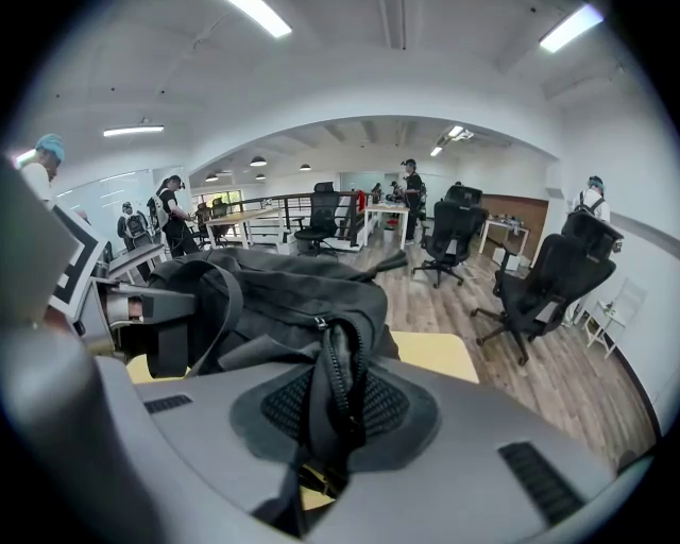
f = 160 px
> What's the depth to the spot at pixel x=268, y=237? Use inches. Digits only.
127.3
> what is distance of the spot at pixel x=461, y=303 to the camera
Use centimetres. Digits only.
150.1
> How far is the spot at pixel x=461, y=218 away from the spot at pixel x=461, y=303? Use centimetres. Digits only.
89.7
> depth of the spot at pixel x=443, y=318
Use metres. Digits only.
1.328
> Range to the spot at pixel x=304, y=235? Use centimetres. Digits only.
220.5
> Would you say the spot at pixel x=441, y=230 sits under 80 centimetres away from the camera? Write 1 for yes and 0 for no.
0
